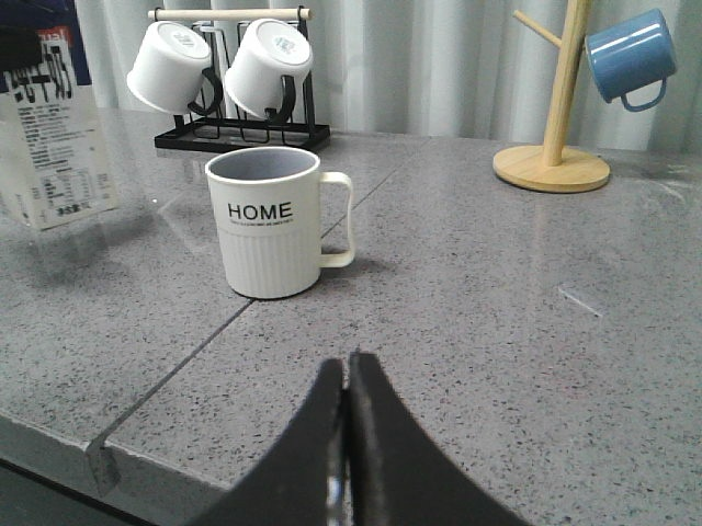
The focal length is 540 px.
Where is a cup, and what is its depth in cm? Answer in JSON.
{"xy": [264, 186], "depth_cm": 35.9}
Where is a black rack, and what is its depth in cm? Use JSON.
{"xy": [217, 134], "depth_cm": 80.0}
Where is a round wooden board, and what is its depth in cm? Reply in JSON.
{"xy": [584, 172], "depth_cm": 59.5}
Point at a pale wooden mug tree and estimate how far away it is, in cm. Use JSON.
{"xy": [550, 167], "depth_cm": 61.3}
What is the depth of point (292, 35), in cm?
65.6
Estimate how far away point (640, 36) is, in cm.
50.9
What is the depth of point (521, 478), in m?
0.261
